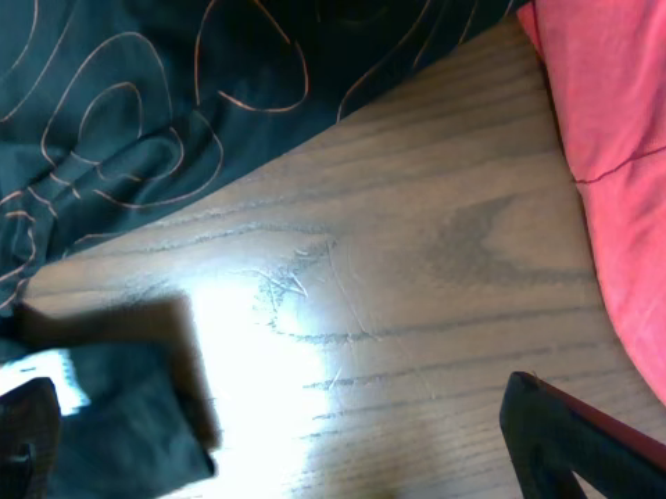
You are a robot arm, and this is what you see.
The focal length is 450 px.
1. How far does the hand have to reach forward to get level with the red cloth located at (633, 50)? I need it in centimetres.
That'd be 11.2 cm.
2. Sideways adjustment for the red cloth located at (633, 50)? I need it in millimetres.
Roughly 133 mm right for the red cloth located at (633, 50).
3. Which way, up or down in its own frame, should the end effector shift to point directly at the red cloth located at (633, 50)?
In gripper coordinates, the vertical direction toward the red cloth located at (633, 50) is up.
